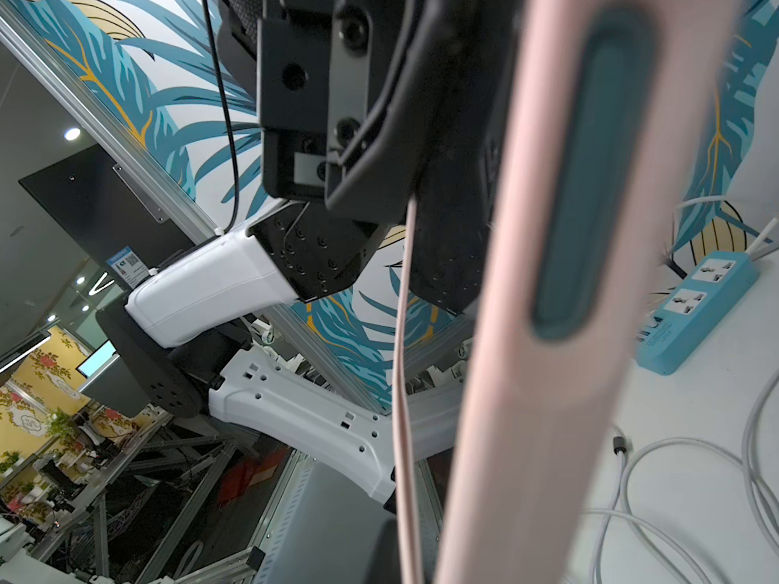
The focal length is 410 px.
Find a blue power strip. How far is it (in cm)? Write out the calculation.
Pixel: (719, 282)
Endpoints: (641, 366), (744, 253)
Size in pixels = sqrt((744 - 641)^2 + (366 - 253)^2) = 153 px
Actual size ≈ 16.8 cm
Depth = focal length * actual size / size in pixels = 410 * 16.8 / 153 = 45.0 cm
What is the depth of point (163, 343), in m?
0.35
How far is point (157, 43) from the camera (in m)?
0.55
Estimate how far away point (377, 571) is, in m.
0.53
